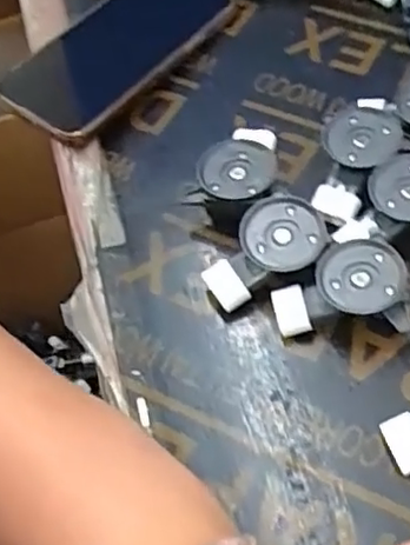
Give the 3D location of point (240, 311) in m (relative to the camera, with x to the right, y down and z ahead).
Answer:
(0.019, 0.021, 0.389)

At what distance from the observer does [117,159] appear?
0.46 meters

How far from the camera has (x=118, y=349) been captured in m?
0.39

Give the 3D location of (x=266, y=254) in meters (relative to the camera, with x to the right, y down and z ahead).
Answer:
(0.032, -0.009, 0.381)

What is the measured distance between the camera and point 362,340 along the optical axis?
1.210 feet

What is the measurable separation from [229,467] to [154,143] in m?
0.22

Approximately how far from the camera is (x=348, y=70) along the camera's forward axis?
485 millimetres

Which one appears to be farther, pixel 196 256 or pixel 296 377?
pixel 196 256

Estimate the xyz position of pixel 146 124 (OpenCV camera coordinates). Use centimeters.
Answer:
(-3.5, -9.1, 47.0)

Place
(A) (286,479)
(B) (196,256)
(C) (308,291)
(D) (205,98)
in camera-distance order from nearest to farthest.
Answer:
(A) (286,479), (C) (308,291), (B) (196,256), (D) (205,98)

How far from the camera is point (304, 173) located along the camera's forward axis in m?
0.43

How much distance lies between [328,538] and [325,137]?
8.54 inches

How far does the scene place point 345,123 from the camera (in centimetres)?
41.7

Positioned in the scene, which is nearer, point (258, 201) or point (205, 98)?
point (258, 201)

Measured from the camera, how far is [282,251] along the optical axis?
38.0cm

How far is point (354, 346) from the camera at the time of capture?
0.37 m

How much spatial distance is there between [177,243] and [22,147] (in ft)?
1.34

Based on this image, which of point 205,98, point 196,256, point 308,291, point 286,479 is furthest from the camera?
point 205,98

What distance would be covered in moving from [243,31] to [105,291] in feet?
0.71

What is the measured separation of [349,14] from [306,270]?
0.729ft

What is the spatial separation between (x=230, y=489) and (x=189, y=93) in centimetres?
26.0

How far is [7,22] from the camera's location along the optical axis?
121.6cm
